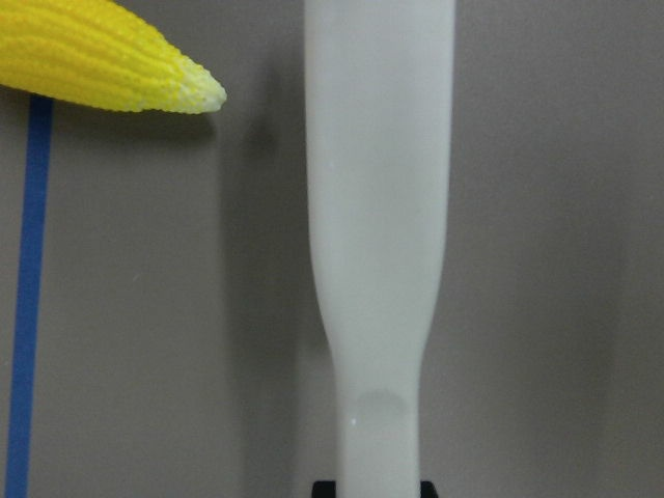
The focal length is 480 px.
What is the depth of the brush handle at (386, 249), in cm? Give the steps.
Real size ≈ 3.3 cm
Edges: (311, 249), (443, 249)
Size in the image = 443 − 311 = 132 px
Distance from the camera = focal length × real size ÷ size in the image = 480 × 3.3 ÷ 132 = 12.0 cm
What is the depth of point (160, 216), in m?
0.221
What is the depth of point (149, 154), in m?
0.219
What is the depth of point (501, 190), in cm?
23.3
